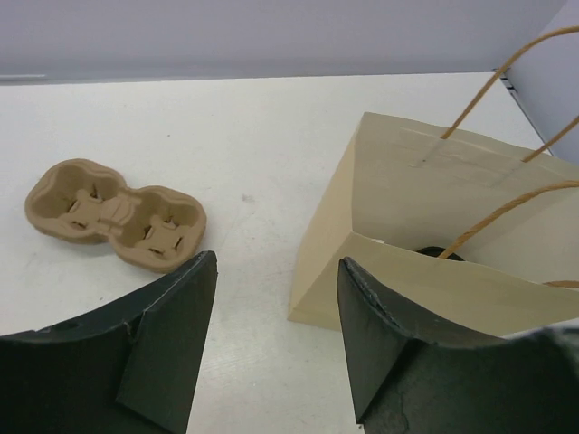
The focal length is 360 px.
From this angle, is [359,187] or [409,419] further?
[359,187]

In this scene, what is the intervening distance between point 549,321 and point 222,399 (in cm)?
34.4

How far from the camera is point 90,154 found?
535 millimetres

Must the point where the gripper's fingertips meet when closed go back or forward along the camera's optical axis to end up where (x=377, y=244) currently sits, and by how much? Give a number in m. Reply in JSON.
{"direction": "forward", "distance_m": 0.089}

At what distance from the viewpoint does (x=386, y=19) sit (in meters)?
0.65

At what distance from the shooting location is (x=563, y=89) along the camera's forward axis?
0.73 m

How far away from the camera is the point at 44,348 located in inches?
1.85

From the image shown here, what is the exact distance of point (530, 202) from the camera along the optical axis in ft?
1.12

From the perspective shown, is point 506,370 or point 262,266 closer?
point 506,370

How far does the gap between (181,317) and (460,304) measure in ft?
0.88

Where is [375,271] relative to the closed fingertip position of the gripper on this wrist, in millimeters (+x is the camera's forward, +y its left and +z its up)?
(122, -72, -21)

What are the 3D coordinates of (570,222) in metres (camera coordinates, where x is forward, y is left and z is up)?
(0.308, -0.248, -0.002)

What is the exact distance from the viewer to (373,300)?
0.09 meters

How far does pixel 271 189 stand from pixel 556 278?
37.5 centimetres

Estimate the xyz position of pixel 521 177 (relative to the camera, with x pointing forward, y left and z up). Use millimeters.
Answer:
(322, -214, 40)

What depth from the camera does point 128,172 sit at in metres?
0.53

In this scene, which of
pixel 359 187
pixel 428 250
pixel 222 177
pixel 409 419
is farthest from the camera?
pixel 222 177

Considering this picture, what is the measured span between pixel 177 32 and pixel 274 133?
0.23m

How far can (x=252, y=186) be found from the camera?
0.55 metres

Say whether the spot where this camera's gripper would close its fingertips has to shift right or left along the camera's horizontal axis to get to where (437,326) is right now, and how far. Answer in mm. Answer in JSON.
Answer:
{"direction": "right", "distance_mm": 37}

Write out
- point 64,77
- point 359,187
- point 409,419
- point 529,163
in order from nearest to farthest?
point 409,419, point 529,163, point 359,187, point 64,77

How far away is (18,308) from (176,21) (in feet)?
1.56

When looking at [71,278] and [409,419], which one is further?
[71,278]

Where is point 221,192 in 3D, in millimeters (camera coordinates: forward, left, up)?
(541, 101, 44)

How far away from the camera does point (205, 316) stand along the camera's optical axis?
0.440 feet

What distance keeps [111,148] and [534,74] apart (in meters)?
0.88

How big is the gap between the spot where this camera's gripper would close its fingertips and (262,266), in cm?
35.2
